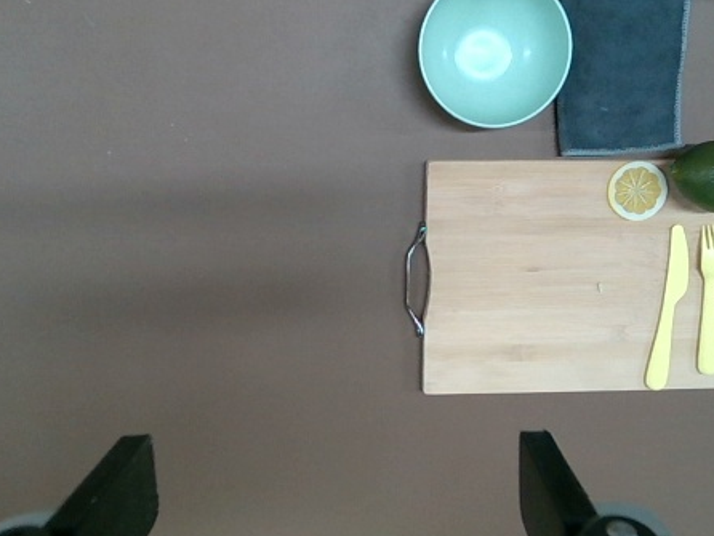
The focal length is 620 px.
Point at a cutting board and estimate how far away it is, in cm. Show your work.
Location: (545, 282)
Endpoints: (588, 160), (588, 389)
Apparent size = 389 − 160 = 229 px
Real size ≈ 23.4 cm
Depth = focal length × real size ÷ apparent size = 620 × 23.4 ÷ 229 = 63.4 cm
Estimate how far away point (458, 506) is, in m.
0.66
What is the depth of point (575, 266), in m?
0.61
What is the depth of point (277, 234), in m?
0.60
